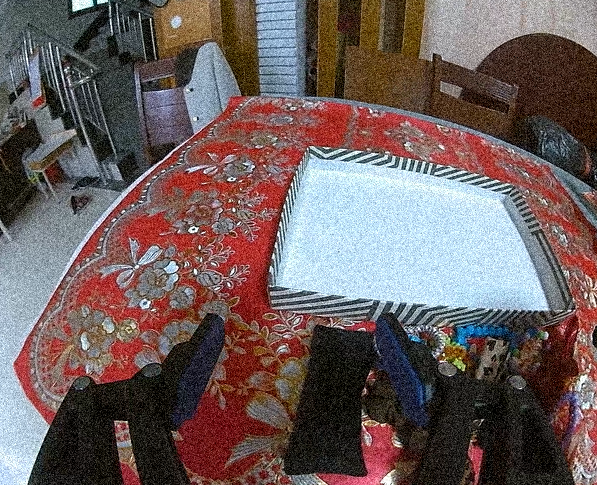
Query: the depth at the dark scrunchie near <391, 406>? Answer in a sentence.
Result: I'd say 144 mm.
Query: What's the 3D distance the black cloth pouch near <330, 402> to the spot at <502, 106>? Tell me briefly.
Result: Somewhere around 1201 mm.
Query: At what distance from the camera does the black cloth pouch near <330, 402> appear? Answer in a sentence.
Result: I'd say 141 mm.
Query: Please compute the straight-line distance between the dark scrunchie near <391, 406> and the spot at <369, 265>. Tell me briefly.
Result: Approximately 135 mm.
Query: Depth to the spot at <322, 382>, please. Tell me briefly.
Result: Looks like 150 mm.
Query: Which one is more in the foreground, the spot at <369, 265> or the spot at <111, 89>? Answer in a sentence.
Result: It looks like the spot at <369, 265> is nearer.
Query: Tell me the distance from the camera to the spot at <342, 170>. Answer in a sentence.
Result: The camera is 350 mm from the spot at <342, 170>.
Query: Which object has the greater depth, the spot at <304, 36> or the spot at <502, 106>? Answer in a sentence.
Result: It would be the spot at <304, 36>.
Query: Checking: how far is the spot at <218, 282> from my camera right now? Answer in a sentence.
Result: It's about 236 mm away.
